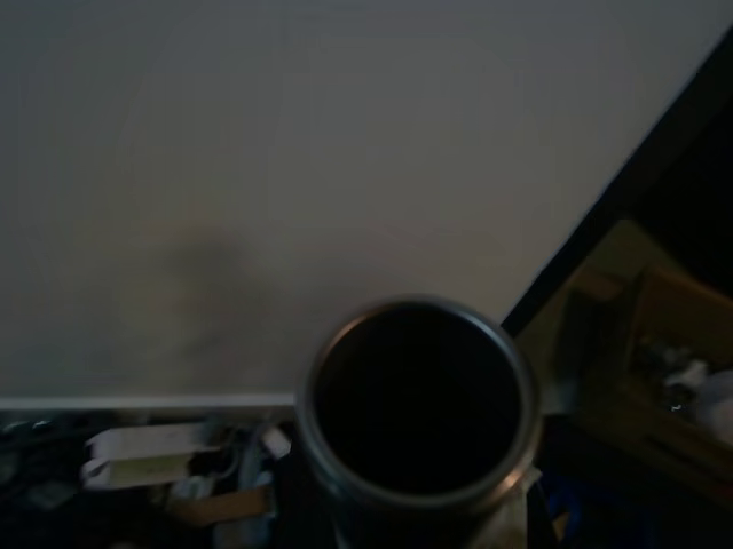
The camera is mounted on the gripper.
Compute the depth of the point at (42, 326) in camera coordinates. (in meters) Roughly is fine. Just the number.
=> 0.45
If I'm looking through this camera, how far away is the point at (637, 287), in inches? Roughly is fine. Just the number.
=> 32
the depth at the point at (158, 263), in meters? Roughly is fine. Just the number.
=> 0.39
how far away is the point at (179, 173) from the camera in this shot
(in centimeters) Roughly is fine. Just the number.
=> 31
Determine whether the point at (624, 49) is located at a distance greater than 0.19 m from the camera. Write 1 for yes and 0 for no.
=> 1
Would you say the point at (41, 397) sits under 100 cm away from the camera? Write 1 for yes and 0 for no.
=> 1
